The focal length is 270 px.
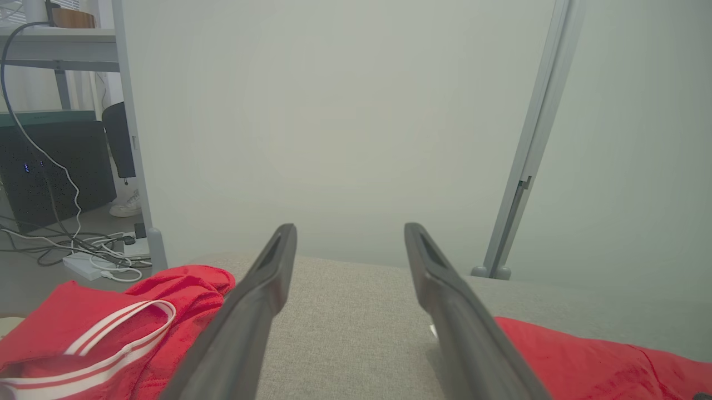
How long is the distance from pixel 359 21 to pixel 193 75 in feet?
1.347

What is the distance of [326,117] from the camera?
66.3 centimetres

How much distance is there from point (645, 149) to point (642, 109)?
0.326 ft

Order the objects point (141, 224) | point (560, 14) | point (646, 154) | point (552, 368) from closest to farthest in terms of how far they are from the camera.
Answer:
point (552, 368) → point (560, 14) → point (646, 154) → point (141, 224)

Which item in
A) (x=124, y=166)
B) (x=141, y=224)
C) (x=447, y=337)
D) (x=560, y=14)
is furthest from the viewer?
(x=124, y=166)

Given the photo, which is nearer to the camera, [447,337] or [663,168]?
[447,337]

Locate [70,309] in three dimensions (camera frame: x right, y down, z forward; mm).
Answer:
(-261, 90, 235)

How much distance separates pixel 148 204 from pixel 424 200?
774mm

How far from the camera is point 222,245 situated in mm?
800

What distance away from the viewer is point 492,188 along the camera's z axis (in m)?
0.698

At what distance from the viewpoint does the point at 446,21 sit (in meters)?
0.580

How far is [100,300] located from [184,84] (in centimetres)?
59.2

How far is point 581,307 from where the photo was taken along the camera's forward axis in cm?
41.0

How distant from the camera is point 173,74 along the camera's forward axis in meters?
0.643

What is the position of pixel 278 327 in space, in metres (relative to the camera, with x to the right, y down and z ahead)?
(-0.090, 0.134, 0.314)

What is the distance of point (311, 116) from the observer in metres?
0.663

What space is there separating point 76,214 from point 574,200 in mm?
2141

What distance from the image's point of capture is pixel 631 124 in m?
0.624

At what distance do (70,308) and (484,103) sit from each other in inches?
30.07

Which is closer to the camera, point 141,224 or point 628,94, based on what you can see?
point 628,94

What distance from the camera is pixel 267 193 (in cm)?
73.7

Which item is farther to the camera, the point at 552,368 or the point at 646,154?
the point at 646,154

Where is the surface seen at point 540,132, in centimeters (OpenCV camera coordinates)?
(44.3, -19.2, 65.3)
